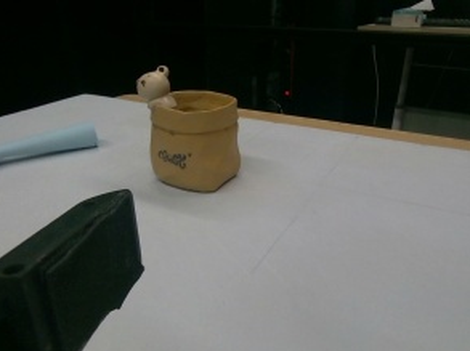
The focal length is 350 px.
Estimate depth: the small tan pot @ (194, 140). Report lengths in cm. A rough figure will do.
I'd estimate 29 centimeters.
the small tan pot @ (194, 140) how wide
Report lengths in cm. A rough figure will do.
About 8 centimeters.
